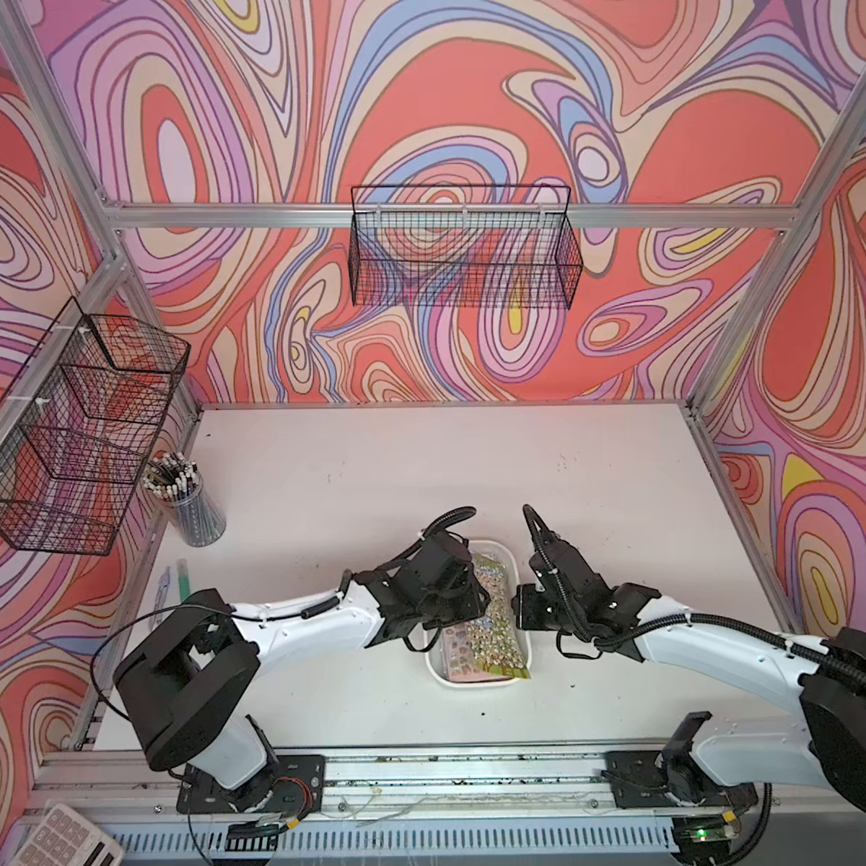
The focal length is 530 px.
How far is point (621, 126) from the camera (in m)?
0.836
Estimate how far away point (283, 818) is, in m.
0.713
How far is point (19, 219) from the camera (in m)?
0.739
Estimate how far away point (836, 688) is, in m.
0.437
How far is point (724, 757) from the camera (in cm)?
59.9
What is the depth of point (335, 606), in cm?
55.8
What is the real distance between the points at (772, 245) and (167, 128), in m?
1.050
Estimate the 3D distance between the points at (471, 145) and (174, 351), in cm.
59.2
